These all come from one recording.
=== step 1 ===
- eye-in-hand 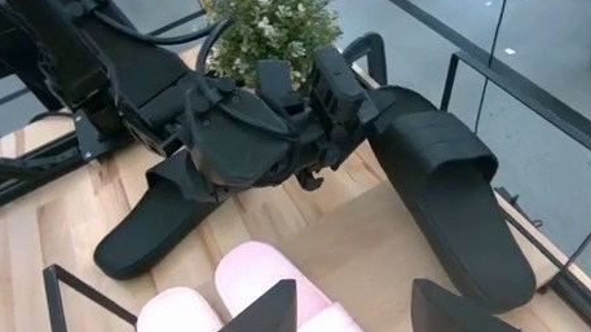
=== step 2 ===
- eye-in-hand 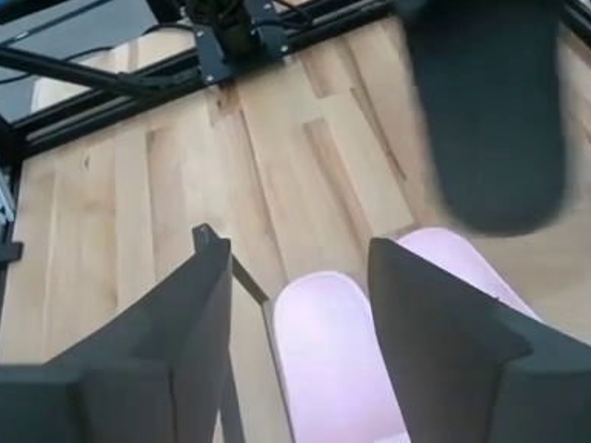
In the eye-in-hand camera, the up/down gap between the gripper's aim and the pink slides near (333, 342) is 7 inches down.
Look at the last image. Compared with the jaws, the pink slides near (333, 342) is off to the right.
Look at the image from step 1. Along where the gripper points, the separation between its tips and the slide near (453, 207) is 12 inches.
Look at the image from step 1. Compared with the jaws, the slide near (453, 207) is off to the right.
